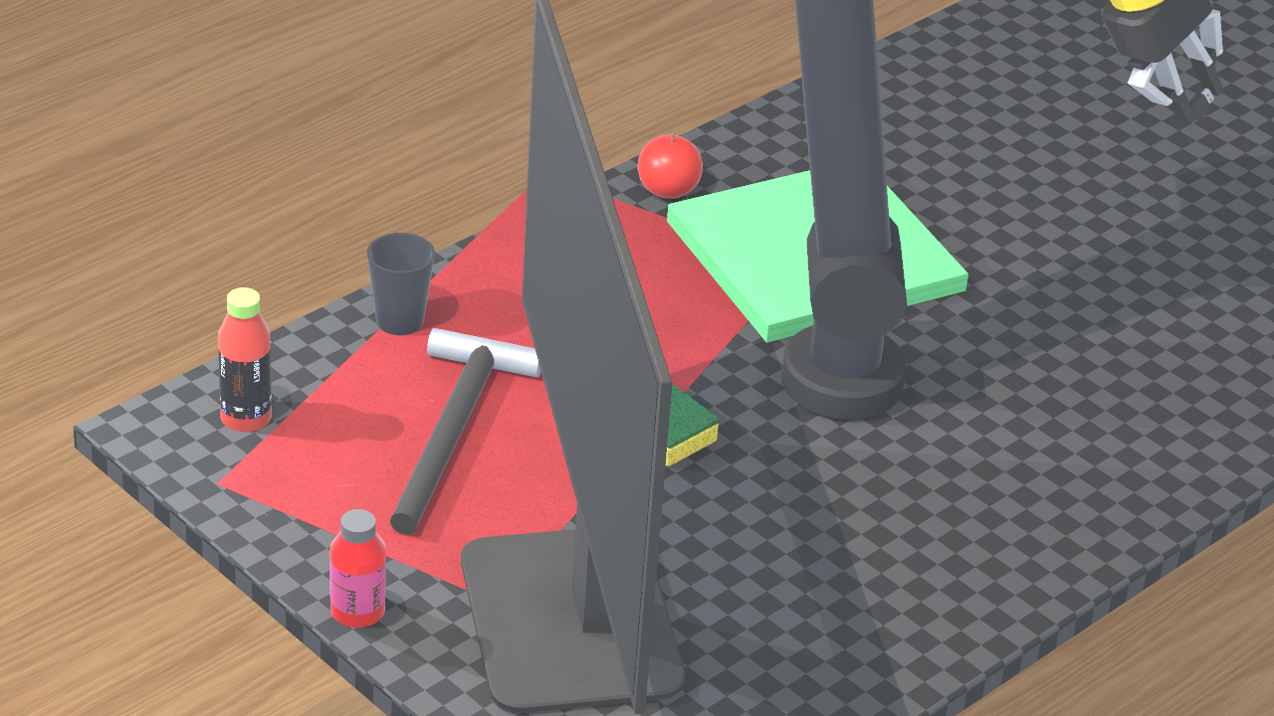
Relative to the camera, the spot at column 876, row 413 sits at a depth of 3.03 metres.
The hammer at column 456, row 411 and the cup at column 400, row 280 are 0.16 metres apart.
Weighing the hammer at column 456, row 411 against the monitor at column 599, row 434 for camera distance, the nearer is the monitor.
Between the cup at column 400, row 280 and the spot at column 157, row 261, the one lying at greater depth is the spot at column 157, row 261.
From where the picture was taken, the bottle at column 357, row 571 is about 2.73 metres away.
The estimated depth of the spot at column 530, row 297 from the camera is 2.85 metres.
